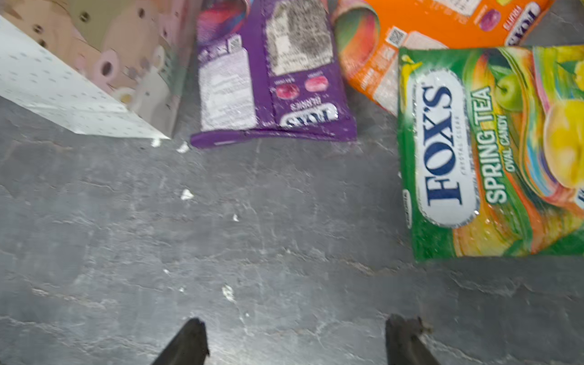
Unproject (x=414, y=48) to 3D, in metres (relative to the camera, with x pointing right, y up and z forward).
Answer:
(0.091, 0.093, 0.222)

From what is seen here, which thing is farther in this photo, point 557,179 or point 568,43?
point 568,43

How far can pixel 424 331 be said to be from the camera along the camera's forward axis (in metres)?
0.200

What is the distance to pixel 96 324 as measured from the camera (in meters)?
0.259

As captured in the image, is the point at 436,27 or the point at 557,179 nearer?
the point at 557,179

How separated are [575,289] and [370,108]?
173 millimetres

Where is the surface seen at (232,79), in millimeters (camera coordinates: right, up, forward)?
(-48, 79, 244)

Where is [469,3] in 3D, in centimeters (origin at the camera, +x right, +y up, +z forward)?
(13.0, 12.3, 21.7)

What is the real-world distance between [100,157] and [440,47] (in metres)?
0.309

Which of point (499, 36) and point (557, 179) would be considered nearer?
point (557, 179)

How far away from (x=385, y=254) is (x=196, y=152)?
0.175 m

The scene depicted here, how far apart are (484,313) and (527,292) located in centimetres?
3.0

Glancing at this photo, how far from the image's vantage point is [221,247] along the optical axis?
0.251m

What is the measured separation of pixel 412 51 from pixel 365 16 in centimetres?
4.8

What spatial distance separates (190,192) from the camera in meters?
0.267

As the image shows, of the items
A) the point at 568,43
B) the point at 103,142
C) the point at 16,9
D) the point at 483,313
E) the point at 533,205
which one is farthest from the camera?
the point at 103,142

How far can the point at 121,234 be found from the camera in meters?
0.272

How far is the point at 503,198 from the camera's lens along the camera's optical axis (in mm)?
183

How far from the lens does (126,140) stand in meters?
0.292

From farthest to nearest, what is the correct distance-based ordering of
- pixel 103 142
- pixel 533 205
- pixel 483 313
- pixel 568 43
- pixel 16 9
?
pixel 103 142 > pixel 568 43 > pixel 483 313 > pixel 533 205 > pixel 16 9

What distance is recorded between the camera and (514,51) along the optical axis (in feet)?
0.649

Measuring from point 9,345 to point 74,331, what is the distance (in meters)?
0.063

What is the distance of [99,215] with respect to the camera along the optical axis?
0.921 feet
